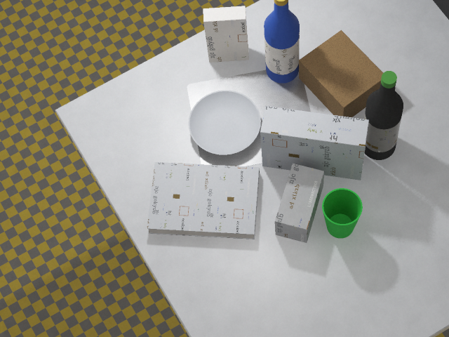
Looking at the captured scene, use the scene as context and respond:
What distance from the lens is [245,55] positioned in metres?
2.49

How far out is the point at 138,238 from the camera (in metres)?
2.34

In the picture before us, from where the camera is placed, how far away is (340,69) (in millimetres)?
2389

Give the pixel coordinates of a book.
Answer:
(203, 200)

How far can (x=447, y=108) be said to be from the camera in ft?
7.96

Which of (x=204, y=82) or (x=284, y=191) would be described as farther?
(x=204, y=82)

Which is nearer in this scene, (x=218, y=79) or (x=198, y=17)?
(x=218, y=79)

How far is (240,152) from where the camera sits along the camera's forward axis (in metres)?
2.41

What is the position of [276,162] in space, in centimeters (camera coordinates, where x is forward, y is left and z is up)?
(236.1, -11.2, 1.3)

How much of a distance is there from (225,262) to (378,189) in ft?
1.21

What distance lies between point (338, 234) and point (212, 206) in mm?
275

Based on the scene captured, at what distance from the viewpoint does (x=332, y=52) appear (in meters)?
2.41

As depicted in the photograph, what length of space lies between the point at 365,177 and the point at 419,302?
0.987 feet

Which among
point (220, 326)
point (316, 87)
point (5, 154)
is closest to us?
point (220, 326)

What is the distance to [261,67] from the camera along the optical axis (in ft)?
8.20

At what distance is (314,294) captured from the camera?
2265 millimetres

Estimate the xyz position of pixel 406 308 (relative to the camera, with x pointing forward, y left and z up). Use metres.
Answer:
(2.241, -0.375, -0.288)

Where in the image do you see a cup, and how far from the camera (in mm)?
[342,211], 2323 mm

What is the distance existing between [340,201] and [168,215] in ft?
1.21
